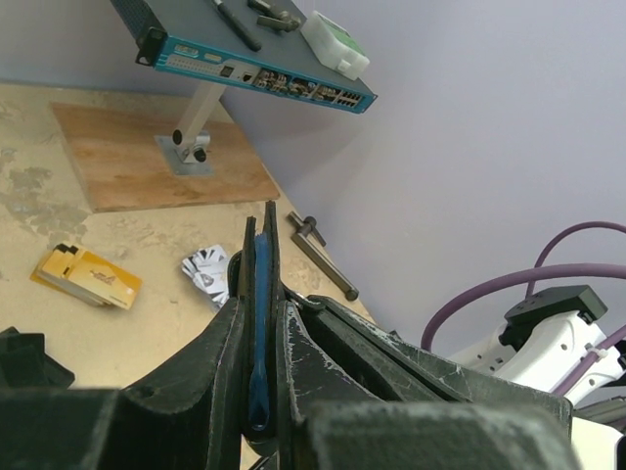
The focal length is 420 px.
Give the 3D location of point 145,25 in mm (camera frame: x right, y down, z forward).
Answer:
(-179, -223, 436)

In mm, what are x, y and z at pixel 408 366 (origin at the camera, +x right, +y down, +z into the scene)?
(40, 56, 180)

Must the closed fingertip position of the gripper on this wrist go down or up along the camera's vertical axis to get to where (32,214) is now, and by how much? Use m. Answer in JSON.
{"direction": "up", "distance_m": 0.053}

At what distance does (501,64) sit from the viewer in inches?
29.44

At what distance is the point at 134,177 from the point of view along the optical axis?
27.59 inches

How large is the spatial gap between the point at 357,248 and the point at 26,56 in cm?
72.6

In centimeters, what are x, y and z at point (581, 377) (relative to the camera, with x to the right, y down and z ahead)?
(22.4, 11.9, 36.3)

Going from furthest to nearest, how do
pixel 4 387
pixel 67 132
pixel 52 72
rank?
1. pixel 52 72
2. pixel 67 132
3. pixel 4 387

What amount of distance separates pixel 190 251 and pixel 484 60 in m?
0.61

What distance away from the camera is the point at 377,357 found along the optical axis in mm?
178

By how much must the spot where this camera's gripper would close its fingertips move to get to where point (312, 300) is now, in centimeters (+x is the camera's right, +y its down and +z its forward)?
(1.7, 0.3, 3.8)

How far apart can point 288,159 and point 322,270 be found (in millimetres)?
292

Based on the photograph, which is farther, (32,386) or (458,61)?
(458,61)

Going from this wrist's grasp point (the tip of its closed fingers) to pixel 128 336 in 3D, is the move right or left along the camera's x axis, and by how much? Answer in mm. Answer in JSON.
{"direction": "left", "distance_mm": 231}

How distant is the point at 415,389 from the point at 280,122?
91.3 cm

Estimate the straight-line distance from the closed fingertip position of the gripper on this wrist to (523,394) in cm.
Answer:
13.2

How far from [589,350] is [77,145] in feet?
2.37

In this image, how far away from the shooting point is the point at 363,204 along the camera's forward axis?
0.94 m

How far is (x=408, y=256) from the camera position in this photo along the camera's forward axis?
911mm

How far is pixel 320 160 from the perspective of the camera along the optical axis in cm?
97.9

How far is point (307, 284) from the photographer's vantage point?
86.7 centimetres

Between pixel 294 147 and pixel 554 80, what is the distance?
20.88 inches

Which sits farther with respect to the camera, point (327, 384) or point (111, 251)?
point (111, 251)

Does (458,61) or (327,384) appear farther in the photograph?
(458,61)

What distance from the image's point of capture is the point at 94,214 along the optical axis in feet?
2.03

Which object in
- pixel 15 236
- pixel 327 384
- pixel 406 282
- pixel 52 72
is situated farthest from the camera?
pixel 406 282

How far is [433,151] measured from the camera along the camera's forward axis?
2.755 ft
